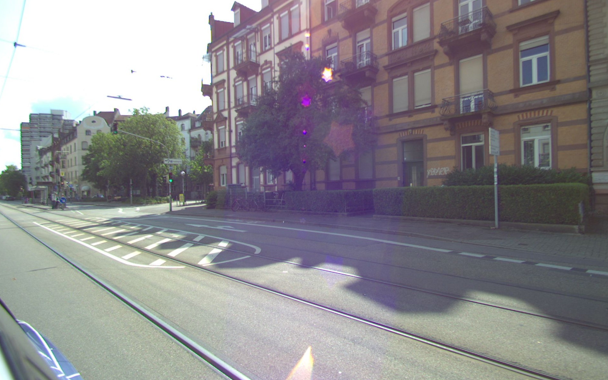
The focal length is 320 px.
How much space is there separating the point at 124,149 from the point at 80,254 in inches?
1724

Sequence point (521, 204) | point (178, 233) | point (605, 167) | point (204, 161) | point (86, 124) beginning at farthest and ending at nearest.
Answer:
point (86, 124) > point (204, 161) > point (605, 167) > point (178, 233) > point (521, 204)

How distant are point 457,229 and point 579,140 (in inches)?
298

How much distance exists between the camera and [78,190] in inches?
3030

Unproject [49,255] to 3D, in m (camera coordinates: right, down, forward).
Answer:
(-6.43, 1.61, 7.98)

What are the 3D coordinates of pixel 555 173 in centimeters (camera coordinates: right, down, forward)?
(1032, -66, 1322)

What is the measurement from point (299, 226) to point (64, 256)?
7.66m

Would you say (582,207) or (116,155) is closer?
(582,207)

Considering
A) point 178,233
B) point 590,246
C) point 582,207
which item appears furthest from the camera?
point 178,233

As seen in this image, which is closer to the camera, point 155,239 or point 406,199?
point 155,239

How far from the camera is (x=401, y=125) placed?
18301 mm

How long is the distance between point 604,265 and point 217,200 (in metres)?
22.0

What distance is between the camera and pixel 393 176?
737 inches

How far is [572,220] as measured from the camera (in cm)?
880

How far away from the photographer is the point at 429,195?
1171 centimetres

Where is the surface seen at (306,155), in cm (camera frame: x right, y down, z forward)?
(11, -162, 1529)

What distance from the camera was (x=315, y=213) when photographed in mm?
16097

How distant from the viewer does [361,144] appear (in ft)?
51.9

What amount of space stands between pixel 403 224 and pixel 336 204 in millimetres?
4134

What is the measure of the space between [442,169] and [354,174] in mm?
5522

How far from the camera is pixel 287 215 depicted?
17.2 metres

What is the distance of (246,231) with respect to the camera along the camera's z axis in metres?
11.5

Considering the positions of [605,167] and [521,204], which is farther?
[605,167]
